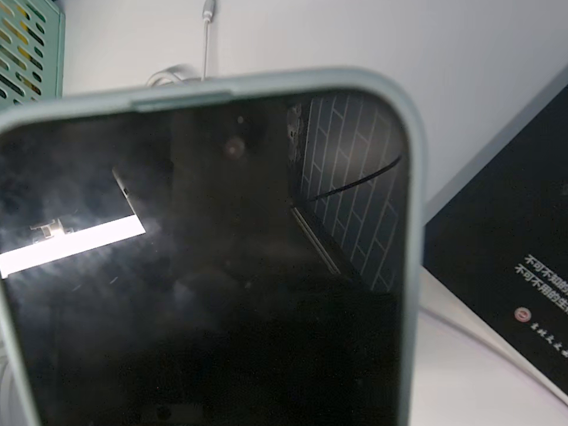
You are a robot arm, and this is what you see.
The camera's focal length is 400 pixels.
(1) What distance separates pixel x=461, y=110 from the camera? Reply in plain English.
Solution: In this image, the depth of pixel x=461, y=110 is roughly 26.6 centimeters.
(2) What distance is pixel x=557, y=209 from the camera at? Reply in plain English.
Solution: Looking through the camera, pixel x=557, y=209 is about 22.2 centimeters away.
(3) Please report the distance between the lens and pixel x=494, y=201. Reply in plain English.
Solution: The depth of pixel x=494, y=201 is 23.1 centimeters.
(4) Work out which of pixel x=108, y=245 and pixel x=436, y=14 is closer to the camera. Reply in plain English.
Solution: Of pixel x=108, y=245 and pixel x=436, y=14, the lower depth value goes to pixel x=108, y=245.
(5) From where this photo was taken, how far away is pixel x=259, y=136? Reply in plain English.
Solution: From where the picture was taken, pixel x=259, y=136 is about 6.2 centimeters away.
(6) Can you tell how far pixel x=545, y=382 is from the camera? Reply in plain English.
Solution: Looking through the camera, pixel x=545, y=382 is about 20.8 centimeters away.
